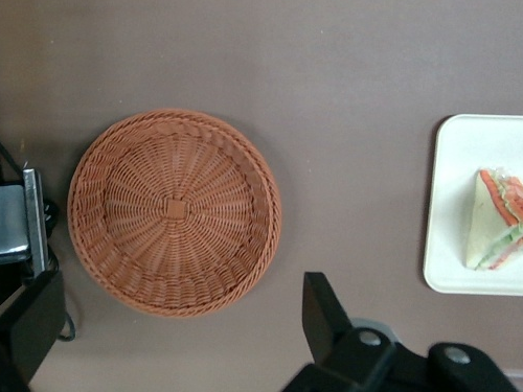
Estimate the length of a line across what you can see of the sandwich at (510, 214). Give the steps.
Actual size ≈ 12.0 cm
Opposite edges: (504, 262), (516, 176)
Size in the image = sqrt((516 - 504)^2 + (262 - 176)^2) = 87 px
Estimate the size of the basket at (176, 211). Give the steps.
Actual size ≈ 29.0 cm
Opposite edges: (68, 213), (280, 213)
Size in the image = 280 - 68 = 212 px
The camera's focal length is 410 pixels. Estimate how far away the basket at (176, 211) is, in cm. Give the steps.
Distance from the camera = focal length * actual size / size in the image = 410 * 29.0 / 212 = 56.1 cm
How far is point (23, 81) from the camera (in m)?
0.588
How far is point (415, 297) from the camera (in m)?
0.610
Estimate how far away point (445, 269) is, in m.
0.599
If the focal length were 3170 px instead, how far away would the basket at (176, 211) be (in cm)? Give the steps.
Distance from the camera = focal length * actual size / size in the image = 3170 * 29.0 / 212 = 433.6 cm
